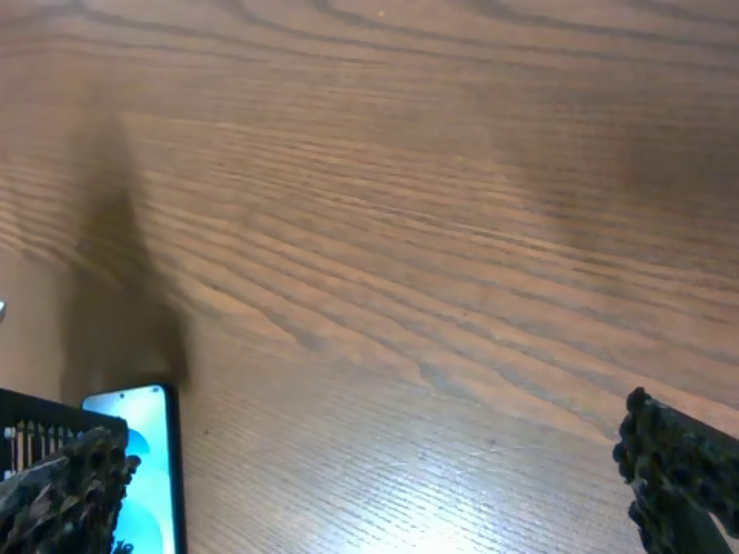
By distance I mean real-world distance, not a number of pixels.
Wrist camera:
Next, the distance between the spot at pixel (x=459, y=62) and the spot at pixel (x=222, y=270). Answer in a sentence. Measured point to point, the spot at pixel (x=459, y=62) and the spot at pixel (x=222, y=270) are 20.6 centimetres apart.
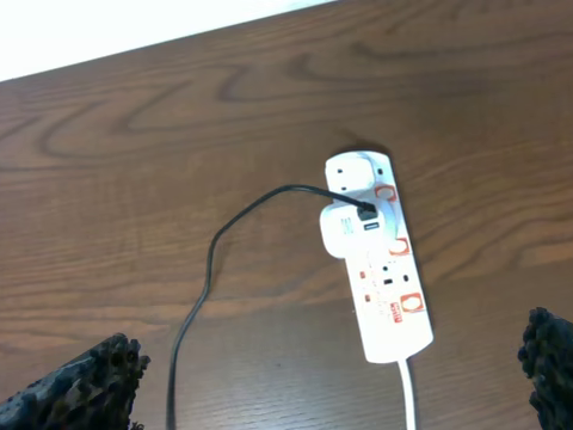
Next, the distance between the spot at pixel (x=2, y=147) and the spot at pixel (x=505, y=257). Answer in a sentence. Measured point to point, the spot at pixel (x=2, y=147) and the spot at pixel (x=505, y=257) are 61.1 centimetres apart.
